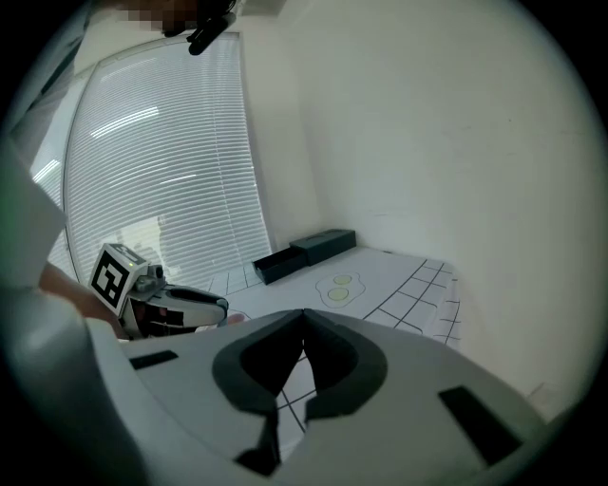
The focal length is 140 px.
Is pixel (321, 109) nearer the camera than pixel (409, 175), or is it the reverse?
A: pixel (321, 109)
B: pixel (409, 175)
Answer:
B
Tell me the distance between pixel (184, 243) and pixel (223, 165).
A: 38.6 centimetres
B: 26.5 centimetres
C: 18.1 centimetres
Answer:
A
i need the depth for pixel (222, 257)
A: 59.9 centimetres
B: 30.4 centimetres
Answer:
A
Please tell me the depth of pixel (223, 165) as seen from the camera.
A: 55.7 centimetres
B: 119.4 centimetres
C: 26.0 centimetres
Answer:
A
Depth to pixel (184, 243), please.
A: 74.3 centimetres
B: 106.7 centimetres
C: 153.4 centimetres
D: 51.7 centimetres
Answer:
D
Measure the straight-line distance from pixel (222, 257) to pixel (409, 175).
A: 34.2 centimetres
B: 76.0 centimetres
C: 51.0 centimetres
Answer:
B
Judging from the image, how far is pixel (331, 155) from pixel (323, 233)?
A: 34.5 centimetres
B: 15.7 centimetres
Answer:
A
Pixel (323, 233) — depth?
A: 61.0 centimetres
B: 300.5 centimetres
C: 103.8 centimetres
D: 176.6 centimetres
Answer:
A
